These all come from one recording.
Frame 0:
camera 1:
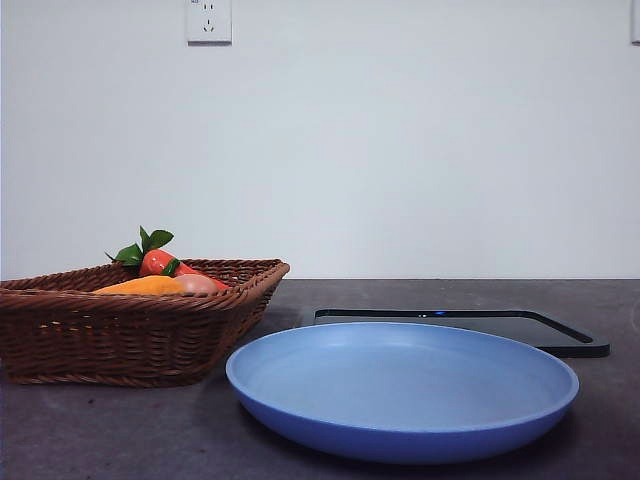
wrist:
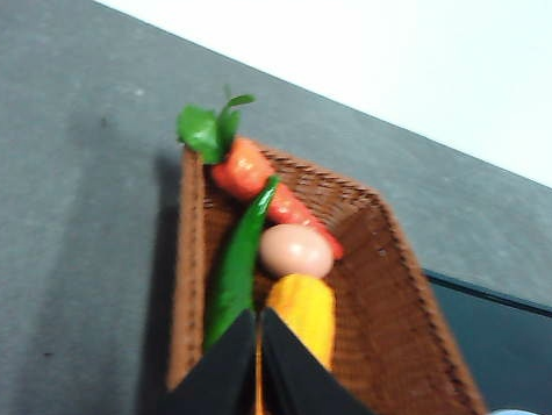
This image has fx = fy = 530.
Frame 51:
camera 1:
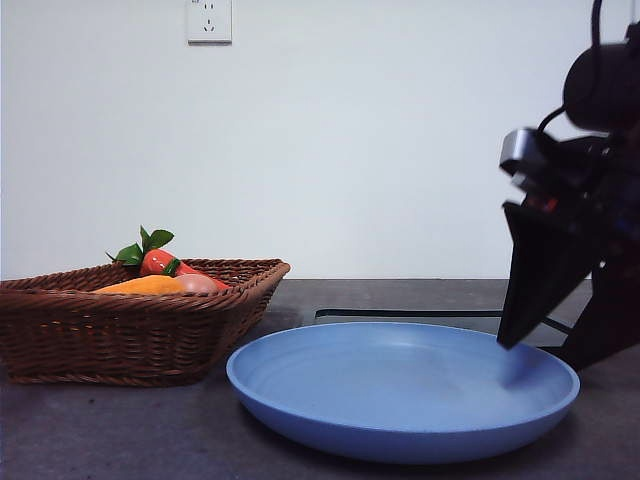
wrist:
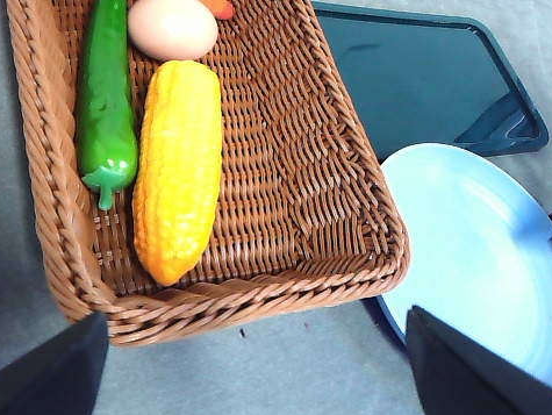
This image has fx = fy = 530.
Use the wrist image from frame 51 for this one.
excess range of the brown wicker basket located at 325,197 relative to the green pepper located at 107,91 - 4.4 centimeters.
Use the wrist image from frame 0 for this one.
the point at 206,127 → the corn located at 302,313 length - 16.5 centimeters.
